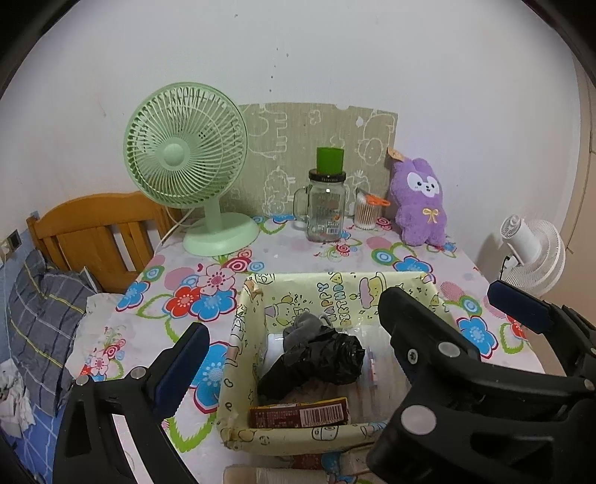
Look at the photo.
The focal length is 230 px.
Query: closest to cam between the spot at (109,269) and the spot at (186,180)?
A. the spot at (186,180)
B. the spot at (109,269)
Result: A. the spot at (186,180)
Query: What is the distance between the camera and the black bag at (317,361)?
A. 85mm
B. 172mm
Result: B. 172mm
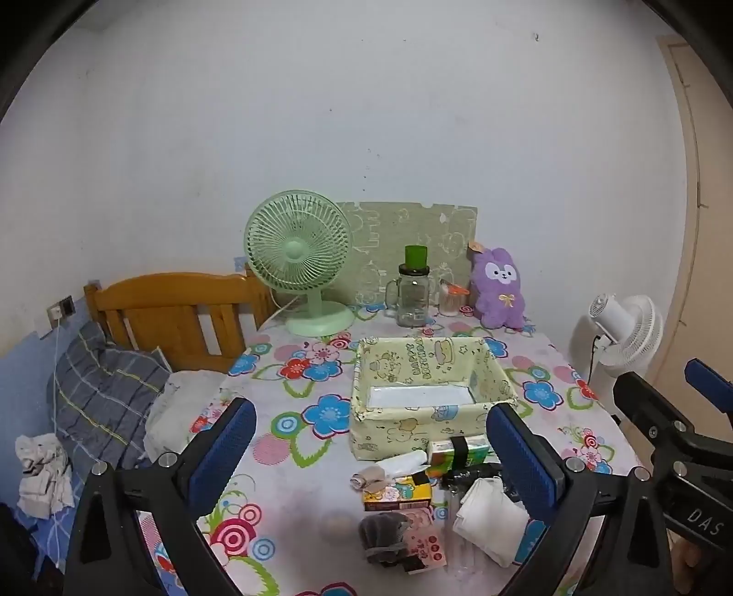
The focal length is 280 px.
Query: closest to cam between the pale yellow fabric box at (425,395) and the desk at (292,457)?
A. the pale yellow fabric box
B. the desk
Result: B. the desk
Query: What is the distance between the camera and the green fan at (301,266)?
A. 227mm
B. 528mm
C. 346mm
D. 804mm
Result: B. 528mm
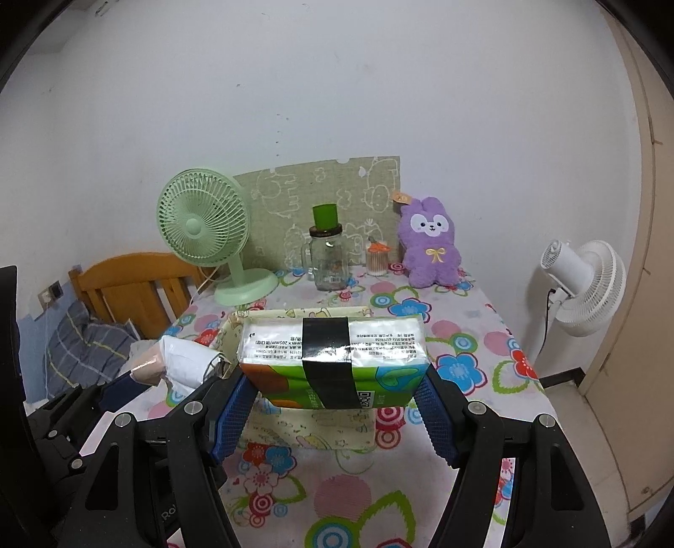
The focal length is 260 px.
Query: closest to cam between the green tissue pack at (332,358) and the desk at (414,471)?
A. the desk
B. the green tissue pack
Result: B. the green tissue pack
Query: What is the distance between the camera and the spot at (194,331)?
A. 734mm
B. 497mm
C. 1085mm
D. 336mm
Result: B. 497mm
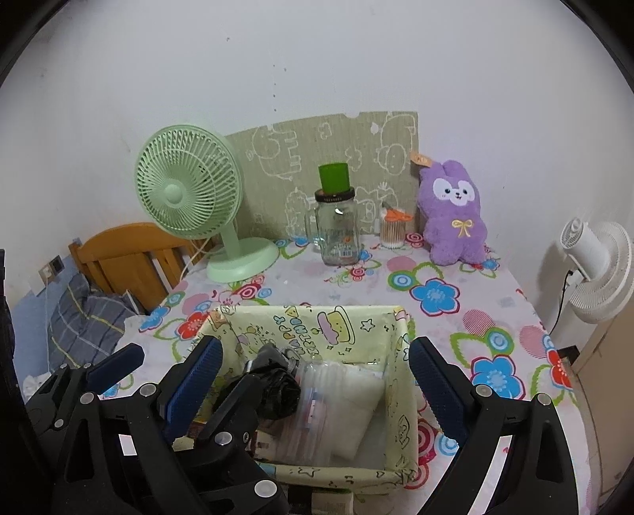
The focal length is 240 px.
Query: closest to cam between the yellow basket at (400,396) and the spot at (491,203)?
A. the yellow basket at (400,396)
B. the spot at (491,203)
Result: A. the yellow basket at (400,396)
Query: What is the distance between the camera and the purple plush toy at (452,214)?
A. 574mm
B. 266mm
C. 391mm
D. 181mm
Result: C. 391mm
